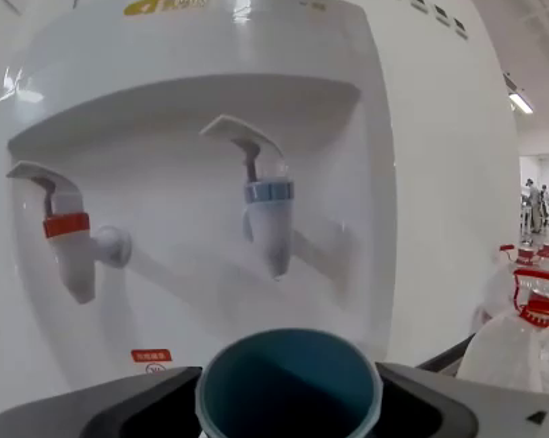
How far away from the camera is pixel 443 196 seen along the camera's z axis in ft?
1.67

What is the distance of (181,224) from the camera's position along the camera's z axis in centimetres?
13.9

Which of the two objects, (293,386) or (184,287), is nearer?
(293,386)

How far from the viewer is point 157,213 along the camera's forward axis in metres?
0.14

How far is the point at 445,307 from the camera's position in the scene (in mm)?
523

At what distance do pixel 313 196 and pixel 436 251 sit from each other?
1.902 ft

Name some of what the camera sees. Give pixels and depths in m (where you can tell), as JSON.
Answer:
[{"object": "red tap", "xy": [70, 241]}, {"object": "blue tap", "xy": [269, 209], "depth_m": 0.097}, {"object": "teal cup", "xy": [289, 425]}, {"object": "white water dispenser", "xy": [190, 120]}]

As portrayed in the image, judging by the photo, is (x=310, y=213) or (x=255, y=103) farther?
(x=310, y=213)

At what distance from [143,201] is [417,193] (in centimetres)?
59.5

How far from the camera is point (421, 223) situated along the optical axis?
488 millimetres

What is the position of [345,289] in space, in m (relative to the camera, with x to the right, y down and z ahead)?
(0.064, 0.061, 0.165)

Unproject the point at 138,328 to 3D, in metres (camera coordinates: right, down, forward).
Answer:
(-0.112, 0.082, 0.131)

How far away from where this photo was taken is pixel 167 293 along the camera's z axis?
5.40 inches

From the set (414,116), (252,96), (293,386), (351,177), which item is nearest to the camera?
(293,386)

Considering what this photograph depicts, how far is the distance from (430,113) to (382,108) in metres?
0.58

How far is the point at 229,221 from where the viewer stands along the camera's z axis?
145 mm

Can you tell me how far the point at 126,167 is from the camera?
0.426ft

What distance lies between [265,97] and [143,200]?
0.351 ft
